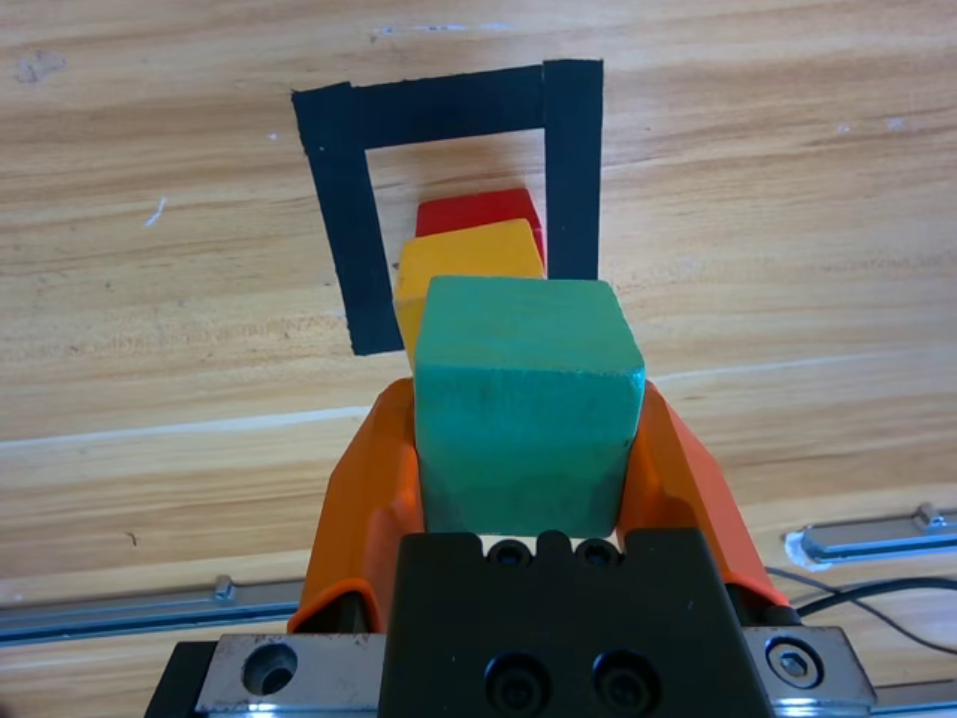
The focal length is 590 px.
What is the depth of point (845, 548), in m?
0.316
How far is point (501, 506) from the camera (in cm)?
11.9
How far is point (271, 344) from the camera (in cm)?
24.4
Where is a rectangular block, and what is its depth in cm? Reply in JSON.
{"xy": [530, 367], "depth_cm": 10.4}
